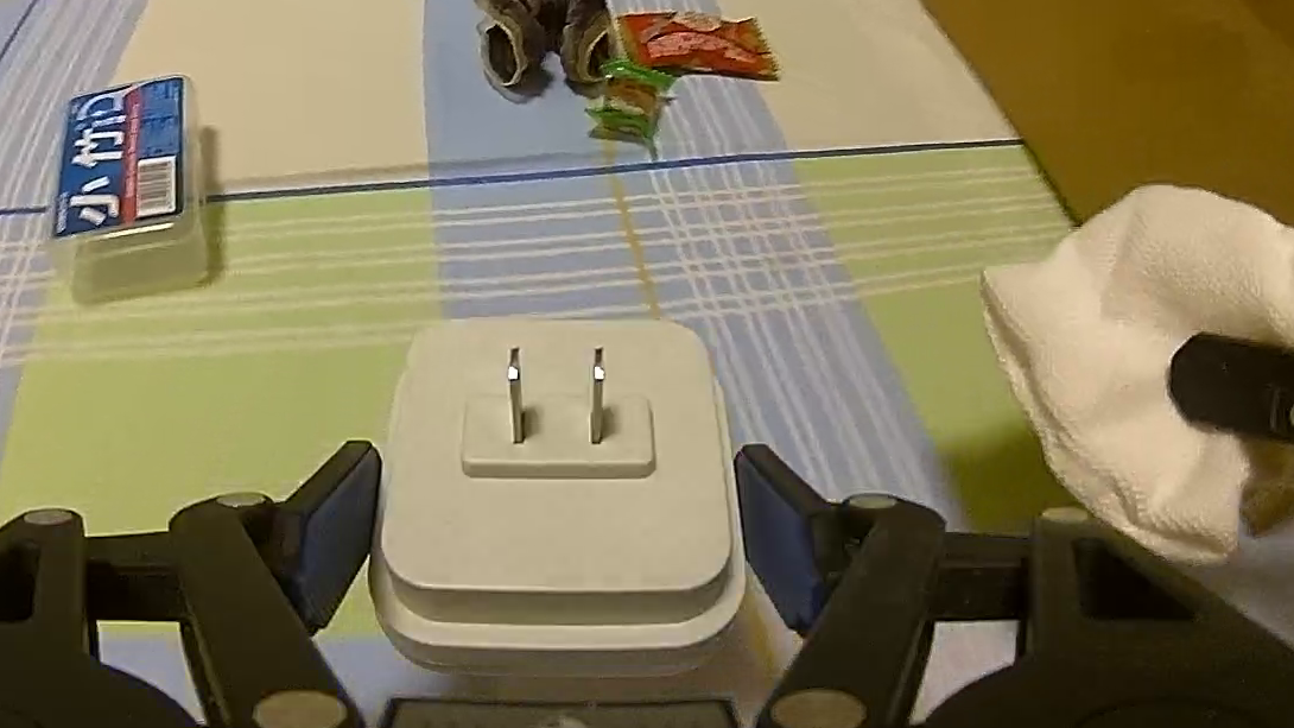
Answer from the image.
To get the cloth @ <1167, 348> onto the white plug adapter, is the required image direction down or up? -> down
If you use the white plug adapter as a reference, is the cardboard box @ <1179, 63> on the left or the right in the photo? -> right
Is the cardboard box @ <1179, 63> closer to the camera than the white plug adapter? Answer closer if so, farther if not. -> farther
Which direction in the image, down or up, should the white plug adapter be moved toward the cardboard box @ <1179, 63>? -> up
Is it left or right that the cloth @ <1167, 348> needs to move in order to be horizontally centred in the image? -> left
